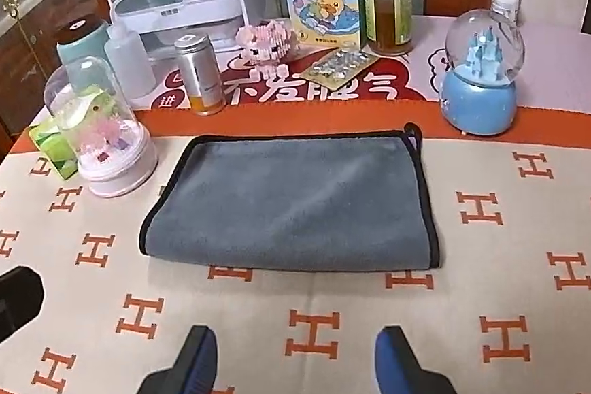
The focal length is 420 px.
Q1. Which way should the camera pan to push the blue snow globe out of the frame as quickly as possible: right or left?
A1. left

Q2. If a label said the grey towel located at 341,203 is shorter than the blue snow globe, would the label be inaccurate?
A2. yes

Q3. Would panning the wrist camera slightly left bring the blue snow globe nearer the image centre?
A3. no

Q4. If you moved each item into the custom-cut foam slot meant for the other, which would refuse to go in, the blue snow globe or the grey towel located at 341,203?
A4. the grey towel

